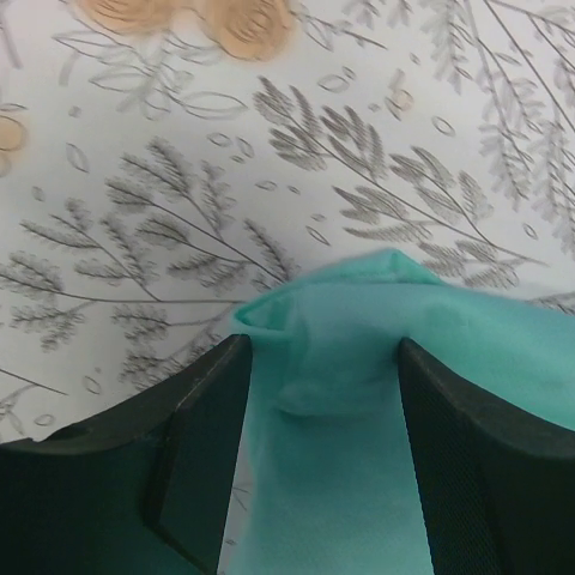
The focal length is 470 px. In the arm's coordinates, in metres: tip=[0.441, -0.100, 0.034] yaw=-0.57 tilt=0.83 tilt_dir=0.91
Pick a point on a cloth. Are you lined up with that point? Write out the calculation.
Cloth: at (336, 508)
Where the gripper would land if it went straight down: (320, 348)
Gap right in the picture ≈ 0.006 m
Gap up in the picture ≈ -0.057 m
Picture right, in the arm's axes = (cos(yaw), sin(yaw)) = (cos(-0.57), sin(-0.57)) = (0.842, -0.540)
Picture up, in the arm's axes = (-sin(yaw), cos(yaw)) = (0.540, 0.842)
Move = gap right × picture right + gap up × picture up = 0.006 × (0.842, -0.540) + (-0.057) × (0.540, 0.842) = (-0.026, -0.051) m
New position = tip + move = (0.441, -0.100) + (-0.026, -0.051) = (0.415, -0.151) m
Length of the move = √((-0.026)² + (-0.051)²) = 0.057 m
Lined up (within 0.02 m)? 0.057 ≥ 0.02, so no
